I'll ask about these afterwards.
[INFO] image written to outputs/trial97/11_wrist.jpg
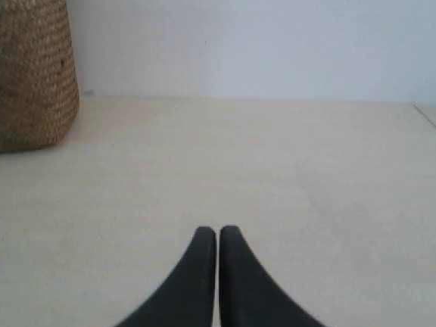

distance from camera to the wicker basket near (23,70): 453 millimetres
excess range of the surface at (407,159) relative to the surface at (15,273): 174 millimetres
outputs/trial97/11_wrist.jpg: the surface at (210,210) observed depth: 424 millimetres
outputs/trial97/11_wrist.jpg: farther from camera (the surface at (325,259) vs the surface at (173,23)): The surface at (173,23)
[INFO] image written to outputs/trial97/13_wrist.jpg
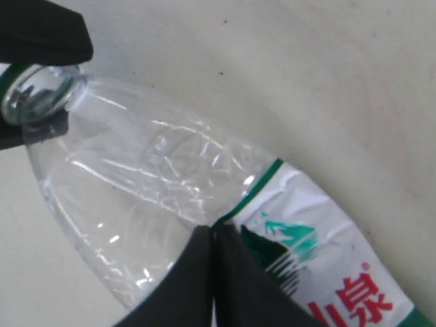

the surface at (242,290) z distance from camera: 80 millimetres
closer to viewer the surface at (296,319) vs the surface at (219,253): The surface at (296,319)
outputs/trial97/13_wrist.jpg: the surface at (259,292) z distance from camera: 79 millimetres
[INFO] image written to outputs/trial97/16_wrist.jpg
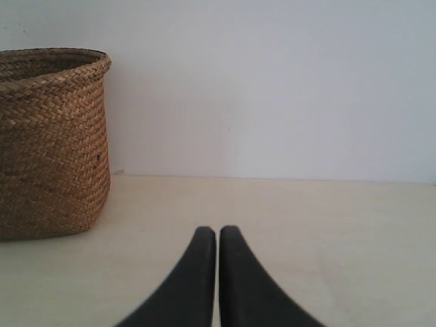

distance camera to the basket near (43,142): 470 millimetres
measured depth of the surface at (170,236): 549 millimetres
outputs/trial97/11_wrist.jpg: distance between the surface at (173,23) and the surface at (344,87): 315 millimetres
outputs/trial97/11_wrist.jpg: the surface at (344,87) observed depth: 656 millimetres
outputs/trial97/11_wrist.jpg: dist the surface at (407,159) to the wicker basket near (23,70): 515 millimetres
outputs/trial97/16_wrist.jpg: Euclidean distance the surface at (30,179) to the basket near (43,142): 55 millimetres
